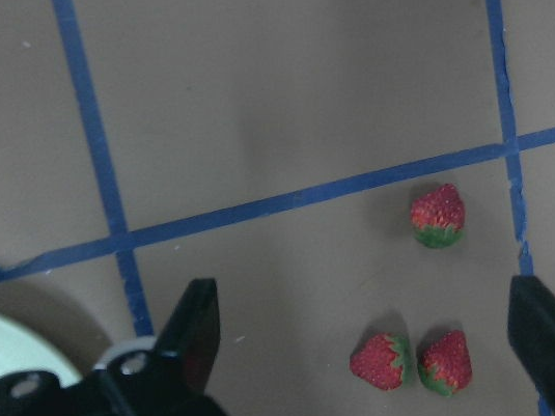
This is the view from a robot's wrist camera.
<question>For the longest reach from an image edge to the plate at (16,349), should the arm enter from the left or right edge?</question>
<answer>Right.</answer>
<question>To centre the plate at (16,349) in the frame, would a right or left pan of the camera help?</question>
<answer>Left.</answer>
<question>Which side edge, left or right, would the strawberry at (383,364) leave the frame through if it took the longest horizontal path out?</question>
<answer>Left.</answer>
